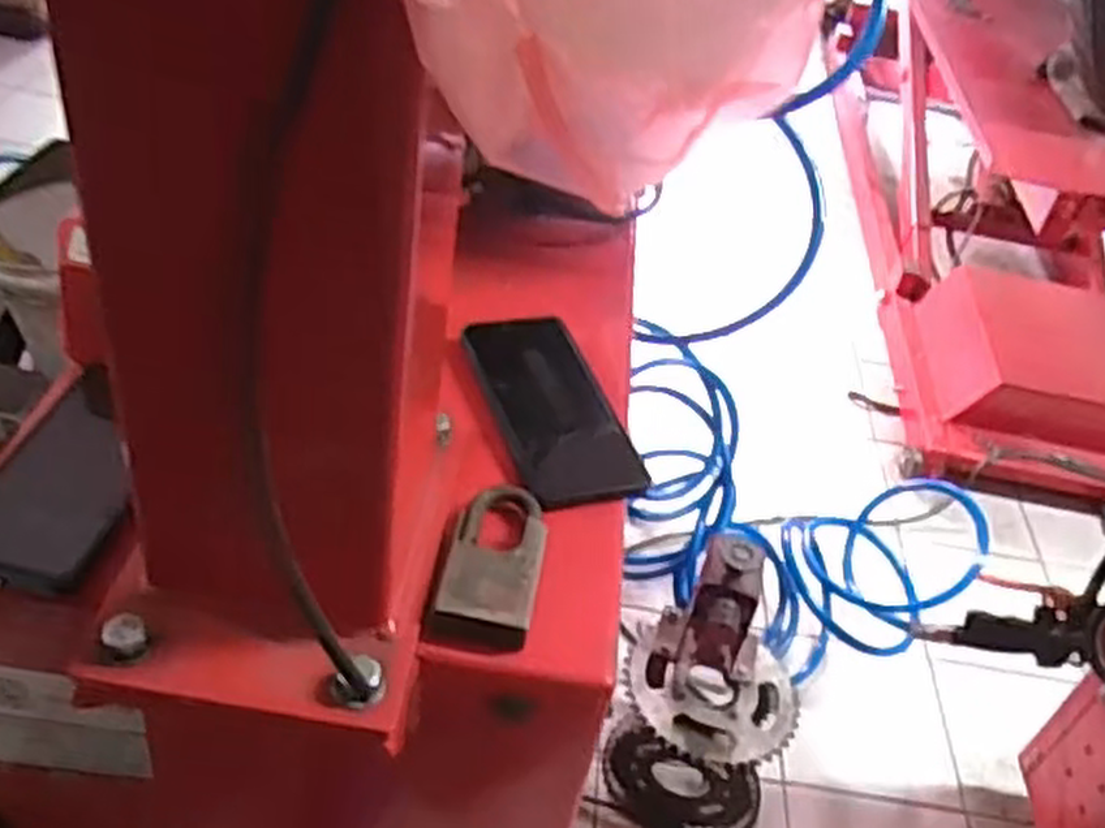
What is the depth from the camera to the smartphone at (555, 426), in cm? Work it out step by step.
Edges: (518, 319), (594, 503)
Actual span parallel to the image plane: about 12.9 cm
Apparent span = sqrt((594 - 518)^2 + (503 - 319)^2) = 199 px
Focal length: about 1010 px
Distance = focal length * actual span / apparent span = 1010 * 12.9 / 199 = 65.5 cm
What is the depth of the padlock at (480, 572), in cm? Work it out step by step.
Edges: (507, 485), (474, 648)
Actual span parallel to the image plane: about 8.8 cm
Apparent span = sqrt((507 - 474)^2 + (648 - 485)^2) = 166 px
Distance = focal length * actual span / apparent span = 1010 * 8.8 / 166 = 53.5 cm
